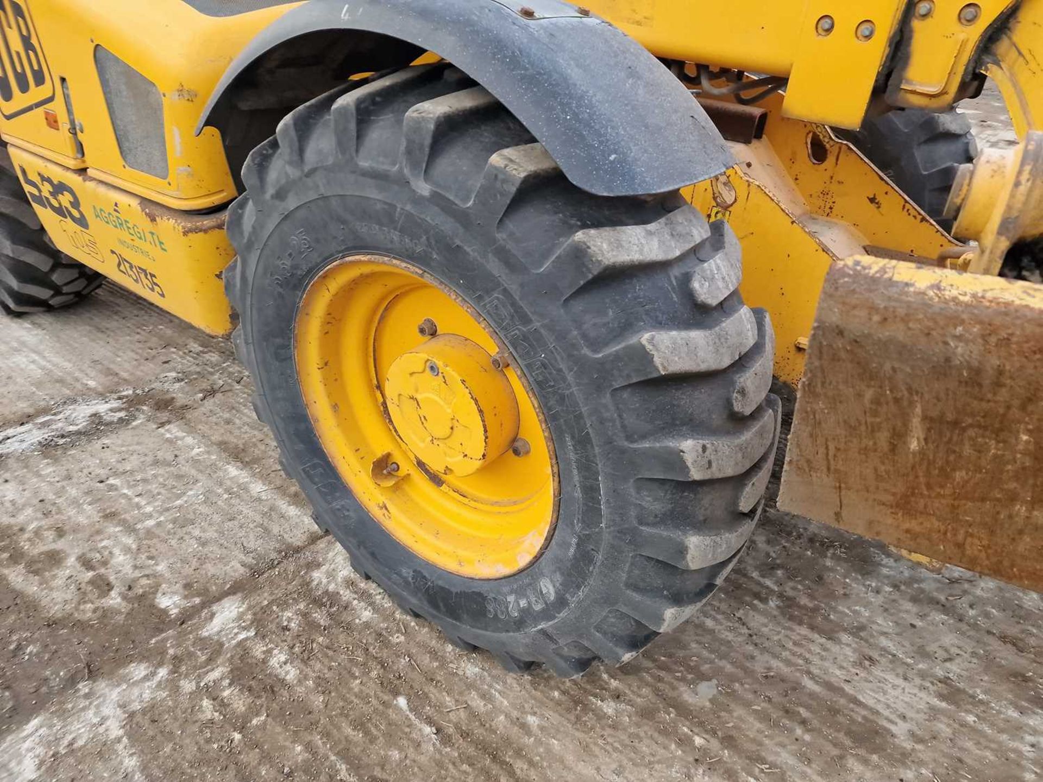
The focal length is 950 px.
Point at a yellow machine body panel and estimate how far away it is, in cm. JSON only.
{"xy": [134, 241], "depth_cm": 276.0}
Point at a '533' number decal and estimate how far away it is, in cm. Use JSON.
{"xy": [54, 197], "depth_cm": 304.5}
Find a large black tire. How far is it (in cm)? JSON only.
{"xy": [572, 337], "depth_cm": 178.2}
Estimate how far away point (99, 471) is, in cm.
303.6
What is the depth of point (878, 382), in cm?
161.7
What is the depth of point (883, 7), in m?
2.031
